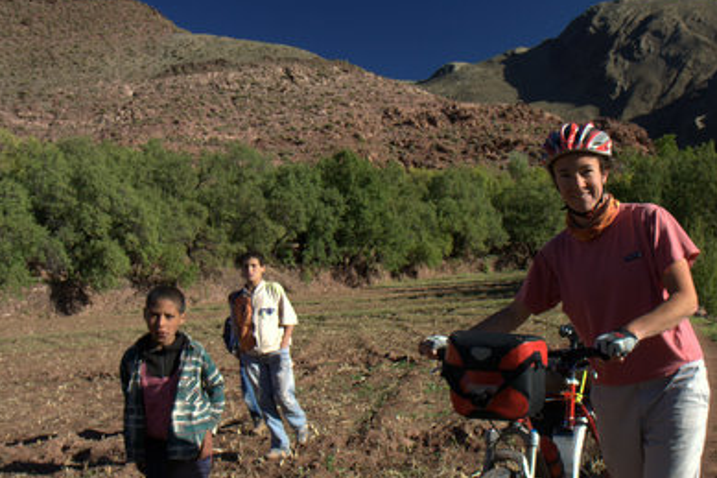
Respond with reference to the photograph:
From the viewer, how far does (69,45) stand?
267 feet

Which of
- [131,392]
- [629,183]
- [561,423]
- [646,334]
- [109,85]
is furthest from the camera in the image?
[109,85]

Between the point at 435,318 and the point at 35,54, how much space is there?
70.6 m

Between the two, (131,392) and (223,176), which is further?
(223,176)

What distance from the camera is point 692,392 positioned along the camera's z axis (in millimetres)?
2454

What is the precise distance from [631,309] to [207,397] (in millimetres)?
2690

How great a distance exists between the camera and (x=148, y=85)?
7409 centimetres

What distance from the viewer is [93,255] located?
29067mm

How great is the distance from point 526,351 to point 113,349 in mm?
17044

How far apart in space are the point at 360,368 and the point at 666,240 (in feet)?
33.3

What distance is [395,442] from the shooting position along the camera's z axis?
676 centimetres

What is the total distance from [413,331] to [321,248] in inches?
901

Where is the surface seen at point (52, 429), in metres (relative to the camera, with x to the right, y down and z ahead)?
(-4.28, 2.77, 9.04)

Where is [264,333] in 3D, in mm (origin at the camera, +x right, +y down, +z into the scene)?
(-982, 1063, 6732)

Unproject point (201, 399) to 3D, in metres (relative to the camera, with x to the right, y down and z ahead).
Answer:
(-0.96, 1.03, 3.88)

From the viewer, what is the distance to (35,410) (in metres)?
10.4

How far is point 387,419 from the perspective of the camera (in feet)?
26.3

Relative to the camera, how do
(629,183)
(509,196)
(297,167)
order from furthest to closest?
(509,196)
(297,167)
(629,183)

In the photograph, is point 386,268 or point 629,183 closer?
point 629,183

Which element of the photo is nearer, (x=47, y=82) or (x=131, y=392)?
(x=131, y=392)

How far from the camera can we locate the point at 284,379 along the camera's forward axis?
6750mm

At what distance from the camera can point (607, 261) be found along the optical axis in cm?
273

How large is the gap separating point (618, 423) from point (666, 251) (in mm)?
851
